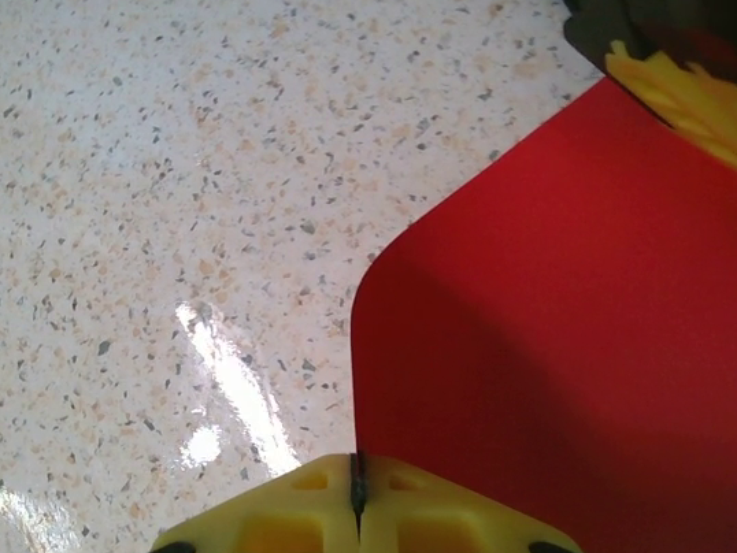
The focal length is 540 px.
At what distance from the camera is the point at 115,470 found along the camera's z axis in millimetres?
150

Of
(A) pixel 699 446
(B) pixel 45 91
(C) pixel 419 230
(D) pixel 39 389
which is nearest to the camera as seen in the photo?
(A) pixel 699 446

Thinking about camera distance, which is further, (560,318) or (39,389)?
(39,389)

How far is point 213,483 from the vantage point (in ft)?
0.464

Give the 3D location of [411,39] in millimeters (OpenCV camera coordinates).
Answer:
(12, -67, 152)

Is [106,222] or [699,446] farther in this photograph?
[106,222]

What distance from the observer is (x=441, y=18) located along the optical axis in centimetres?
15.1

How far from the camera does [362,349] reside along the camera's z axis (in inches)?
5.36

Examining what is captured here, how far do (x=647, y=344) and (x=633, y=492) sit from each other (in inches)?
1.20

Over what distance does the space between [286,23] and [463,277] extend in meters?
0.098

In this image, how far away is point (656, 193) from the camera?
120mm

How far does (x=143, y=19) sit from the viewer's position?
7.15 inches

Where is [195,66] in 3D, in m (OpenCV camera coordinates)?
(-0.056, -0.068, 0.171)

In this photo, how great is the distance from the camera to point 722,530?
0.104 metres

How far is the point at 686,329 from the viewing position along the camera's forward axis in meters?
0.112

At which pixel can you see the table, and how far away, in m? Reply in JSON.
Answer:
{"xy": [225, 362], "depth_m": 0.148}

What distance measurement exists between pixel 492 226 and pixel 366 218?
0.034 metres

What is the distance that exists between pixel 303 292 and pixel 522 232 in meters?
0.059
